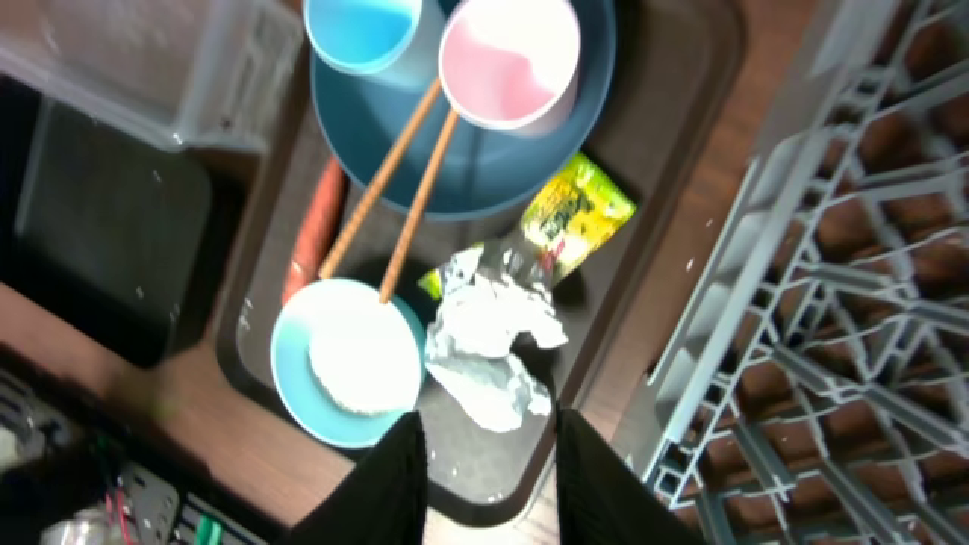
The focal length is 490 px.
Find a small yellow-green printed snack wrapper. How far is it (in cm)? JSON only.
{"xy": [580, 209], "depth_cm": 32.7}
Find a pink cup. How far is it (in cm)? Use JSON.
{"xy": [512, 38], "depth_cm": 26.7}
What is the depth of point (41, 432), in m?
0.485
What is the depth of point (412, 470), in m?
0.085
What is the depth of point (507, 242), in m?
0.345
